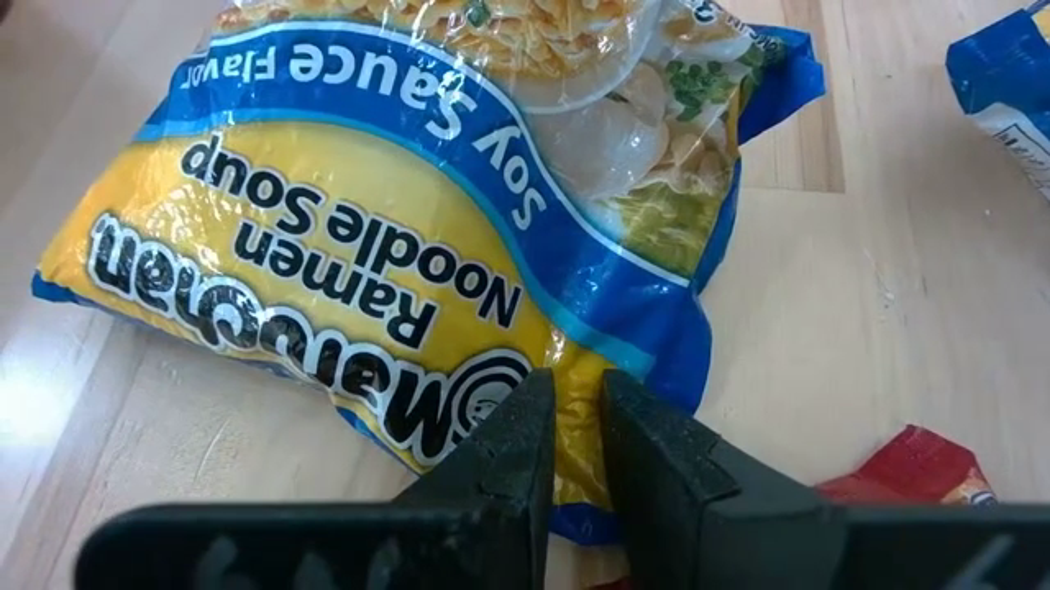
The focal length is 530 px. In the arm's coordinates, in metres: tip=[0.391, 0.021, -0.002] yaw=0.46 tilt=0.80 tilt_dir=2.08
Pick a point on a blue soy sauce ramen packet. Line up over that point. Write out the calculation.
Blue soy sauce ramen packet: at (443, 246)
Going straight down, the gripper lands at: (578, 392)
Gap right in the picture ~ -0.022 m
Gap up in the picture ~ 0.016 m
Picture right, in the arm's axes = (cos(yaw), sin(yaw)) = (cos(0.46), sin(0.46)) = (0.896, 0.444)
Picture up, in the arm's axes = (-sin(yaw), cos(yaw)) = (-0.444, 0.896)
Move = gap right * picture right + gap up * picture up = -0.022 * (0.896, 0.444) + 0.016 * (-0.444, 0.896) = (-0.027, 0.005) m
Target = tip + move = (0.391, 0.021) + (-0.027, 0.005) = (0.364, 0.026) m
Distance to move = sqrt((-0.027)**2 + 0.005**2) = 0.027 m
Lined up before the move (within 0.02 m)? 0.027 >= 0.02, so no
